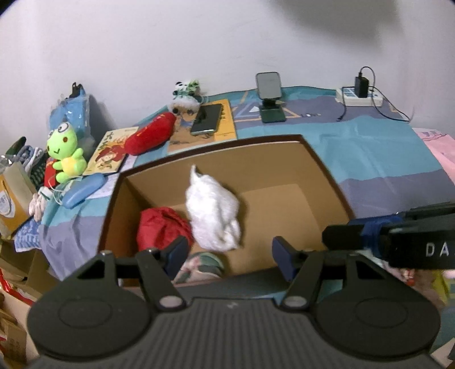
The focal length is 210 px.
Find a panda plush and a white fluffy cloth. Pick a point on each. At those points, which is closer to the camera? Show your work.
Panda plush: pixel (186, 94), depth ~ 58.9 cm
White fluffy cloth: pixel (211, 210), depth ~ 28.9 cm
Comparison: 28.9 < 58.9
Closer: white fluffy cloth
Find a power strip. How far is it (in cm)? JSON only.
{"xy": [362, 102], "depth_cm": 54.8}
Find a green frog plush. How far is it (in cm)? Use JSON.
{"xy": [63, 152], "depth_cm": 47.4}
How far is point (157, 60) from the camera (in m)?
0.55
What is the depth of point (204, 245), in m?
0.30
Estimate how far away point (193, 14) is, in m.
0.45
